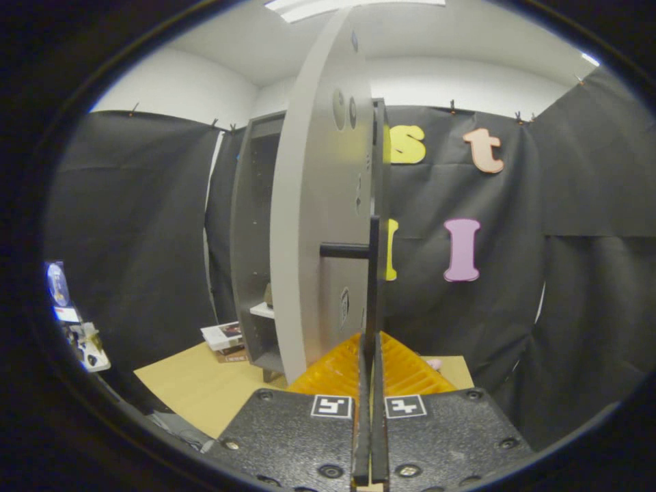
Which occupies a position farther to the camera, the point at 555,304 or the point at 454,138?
the point at 454,138

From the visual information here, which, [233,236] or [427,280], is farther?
[427,280]

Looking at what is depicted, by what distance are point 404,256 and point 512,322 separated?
2.134ft

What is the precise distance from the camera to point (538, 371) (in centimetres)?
49.0

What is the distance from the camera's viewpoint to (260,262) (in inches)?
25.15

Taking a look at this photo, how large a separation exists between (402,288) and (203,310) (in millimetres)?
1102

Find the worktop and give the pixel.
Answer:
(196,386)

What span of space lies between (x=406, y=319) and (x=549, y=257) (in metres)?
0.741

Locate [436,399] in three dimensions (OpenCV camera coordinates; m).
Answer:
(0.036, 0.064, 0.055)

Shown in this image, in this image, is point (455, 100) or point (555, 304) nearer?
point (555, 304)

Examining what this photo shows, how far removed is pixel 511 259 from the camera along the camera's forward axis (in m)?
0.717

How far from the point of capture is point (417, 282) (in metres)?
0.887

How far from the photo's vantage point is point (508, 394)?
0.642 m

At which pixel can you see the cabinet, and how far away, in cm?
(255, 239), 61.8 cm

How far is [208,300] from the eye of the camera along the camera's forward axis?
3.775 ft

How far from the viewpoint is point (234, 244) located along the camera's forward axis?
544mm

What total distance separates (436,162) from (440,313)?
0.775 m

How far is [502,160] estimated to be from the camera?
69.7cm

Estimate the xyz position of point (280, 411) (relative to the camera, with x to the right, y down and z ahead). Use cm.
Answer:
(-2.1, 6.5, 5.7)
